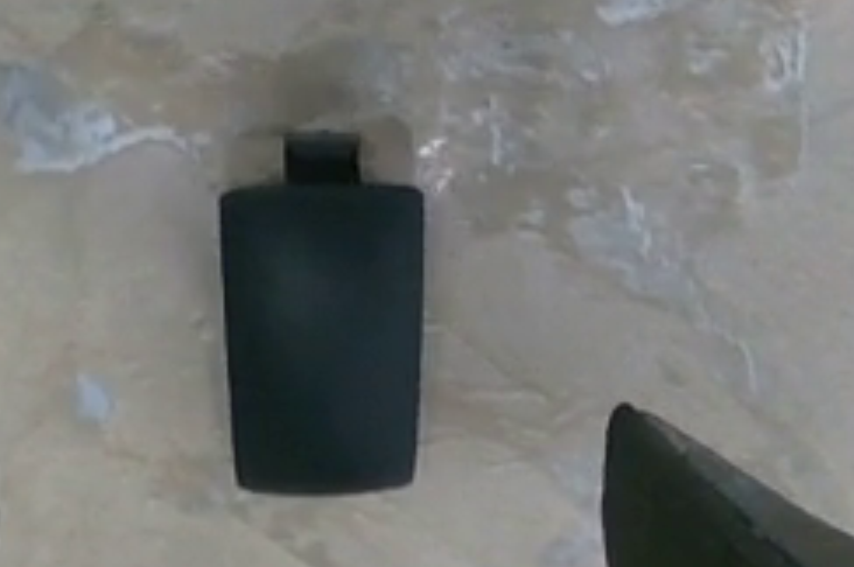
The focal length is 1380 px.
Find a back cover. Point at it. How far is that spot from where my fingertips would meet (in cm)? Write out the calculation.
Where the fingertips would meet: at (295, 435), depth ≈ 14.9 cm
Back cover: at (323, 327), depth ≈ 18.8 cm
Ahead = object depth - fingertip depth = 18.8 - 14.9 = 3.9 cm
Right of the fingertips ≈ 0.4 cm
Down from the fingertips ≈ -1.0 cm
Distance = √(ahead² + right² + down²) = √(3.9² + 0.4² + (-1.0)²) = 4.0 cm
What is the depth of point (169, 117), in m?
0.183
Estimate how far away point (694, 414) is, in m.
0.212
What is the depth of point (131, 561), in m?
0.227
